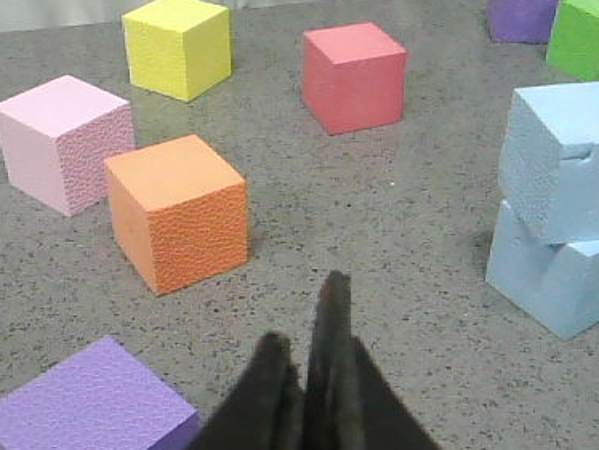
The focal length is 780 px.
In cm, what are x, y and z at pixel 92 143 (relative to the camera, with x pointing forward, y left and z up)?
(49.7, 13.0, 5.1)

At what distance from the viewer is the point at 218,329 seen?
42.7 cm

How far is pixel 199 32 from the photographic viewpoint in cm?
61.8

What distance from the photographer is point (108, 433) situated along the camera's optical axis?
0.981ft

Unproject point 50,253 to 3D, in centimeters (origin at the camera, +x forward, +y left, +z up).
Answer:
(47.9, 15.0, -1.7)

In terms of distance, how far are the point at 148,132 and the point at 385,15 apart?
0.317m

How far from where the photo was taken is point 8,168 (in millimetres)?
528

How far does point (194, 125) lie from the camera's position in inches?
23.87

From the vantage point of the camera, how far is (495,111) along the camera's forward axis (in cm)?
63.2

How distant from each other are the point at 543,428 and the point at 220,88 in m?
0.396

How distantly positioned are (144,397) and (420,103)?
404 millimetres

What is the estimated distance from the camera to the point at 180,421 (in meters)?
0.303

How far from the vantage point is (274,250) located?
1.581ft

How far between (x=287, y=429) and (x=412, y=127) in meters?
0.525

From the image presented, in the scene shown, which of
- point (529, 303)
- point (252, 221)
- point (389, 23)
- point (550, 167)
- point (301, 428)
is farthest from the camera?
point (389, 23)

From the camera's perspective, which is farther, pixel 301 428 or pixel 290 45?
pixel 290 45

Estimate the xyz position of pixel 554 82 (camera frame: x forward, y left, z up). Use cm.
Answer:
(67.6, -22.1, 12.4)

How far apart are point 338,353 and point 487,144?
509mm

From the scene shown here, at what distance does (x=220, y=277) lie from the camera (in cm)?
46.1

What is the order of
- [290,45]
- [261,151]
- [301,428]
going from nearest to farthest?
[301,428], [261,151], [290,45]

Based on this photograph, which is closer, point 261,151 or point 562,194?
point 562,194

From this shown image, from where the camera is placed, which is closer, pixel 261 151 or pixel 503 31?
pixel 261 151

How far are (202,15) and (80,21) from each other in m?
0.193
